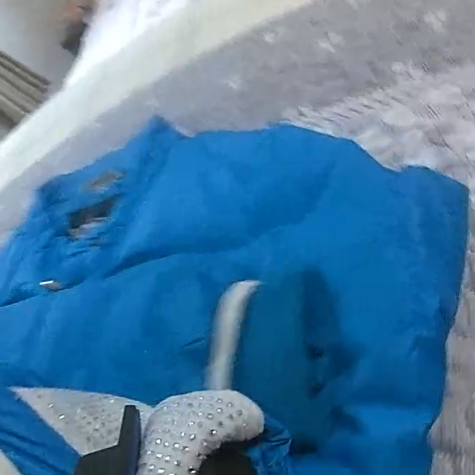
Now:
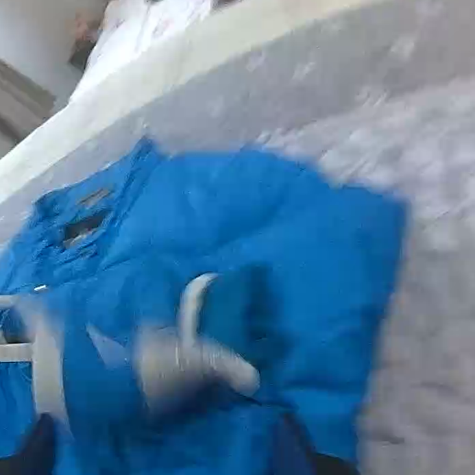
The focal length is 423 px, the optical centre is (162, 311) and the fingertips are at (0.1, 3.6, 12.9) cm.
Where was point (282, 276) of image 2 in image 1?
[337, 274]
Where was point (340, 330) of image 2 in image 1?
[410, 336]
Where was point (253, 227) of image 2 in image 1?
[295, 214]
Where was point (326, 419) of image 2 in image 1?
[398, 437]
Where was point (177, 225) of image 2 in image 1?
[205, 211]
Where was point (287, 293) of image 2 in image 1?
[344, 293]
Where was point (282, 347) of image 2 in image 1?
[343, 359]
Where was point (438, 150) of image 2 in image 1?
out of view
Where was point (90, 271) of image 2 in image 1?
[104, 264]
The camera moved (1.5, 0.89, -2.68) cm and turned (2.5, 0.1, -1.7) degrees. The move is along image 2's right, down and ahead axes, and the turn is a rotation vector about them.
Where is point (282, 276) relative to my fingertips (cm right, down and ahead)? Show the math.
Match in image 1: (337, 274)
Lens distortion: too large to triangulate
Depth: about 18.0 cm
Right of the camera: about 5.3 cm
Down from the camera: about -1.5 cm
From the fingertips = (right, down, depth) - fingertips = (5.3, -1.5, 18.0) - (0.1, 3.6, 12.9) = (5.2, -5.1, 5.1) cm
Would the fingertips close on that exact spot? no
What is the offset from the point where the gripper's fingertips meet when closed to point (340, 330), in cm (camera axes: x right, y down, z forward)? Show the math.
Match in image 1: (410, 336)
Lens distortion: too large to triangulate
Depth: about 14.8 cm
Right of the camera: about 6.6 cm
Down from the camera: about 0.7 cm
From the fingertips = (right, down, depth) - fingertips = (6.6, 0.7, 14.8) - (0.1, 3.6, 12.9) = (6.5, -2.9, 1.9) cm
Would the fingertips close on that exact spot? no
